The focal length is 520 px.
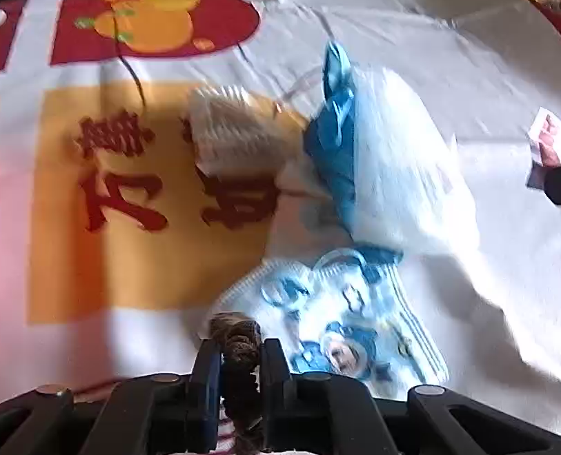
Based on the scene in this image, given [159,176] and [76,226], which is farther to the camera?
[159,176]

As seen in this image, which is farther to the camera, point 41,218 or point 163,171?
point 163,171

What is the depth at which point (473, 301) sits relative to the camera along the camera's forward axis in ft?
0.939

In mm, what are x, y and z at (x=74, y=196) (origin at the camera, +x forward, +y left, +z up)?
(298, 125, 19)

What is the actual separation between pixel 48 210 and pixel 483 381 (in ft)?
0.868

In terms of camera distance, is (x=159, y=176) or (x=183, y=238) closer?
(x=183, y=238)

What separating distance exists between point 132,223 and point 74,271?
0.152 feet

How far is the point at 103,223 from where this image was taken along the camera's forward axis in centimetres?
28.0

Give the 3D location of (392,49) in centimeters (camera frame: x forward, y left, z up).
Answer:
(53.8, -12.5, 19.4)

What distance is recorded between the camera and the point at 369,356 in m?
0.248

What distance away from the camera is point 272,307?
0.840 feet

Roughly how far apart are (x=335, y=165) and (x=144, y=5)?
35.1cm

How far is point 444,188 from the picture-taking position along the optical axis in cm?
29.1

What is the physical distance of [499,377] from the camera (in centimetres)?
24.8

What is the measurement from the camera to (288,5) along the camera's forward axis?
0.572 metres

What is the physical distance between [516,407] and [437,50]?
17.59 inches

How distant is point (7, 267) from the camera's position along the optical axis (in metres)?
0.254

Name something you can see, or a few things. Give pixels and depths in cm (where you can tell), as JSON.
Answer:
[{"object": "table", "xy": [520, 81], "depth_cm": 55.7}, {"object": "brown braided cord", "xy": [237, 342]}]
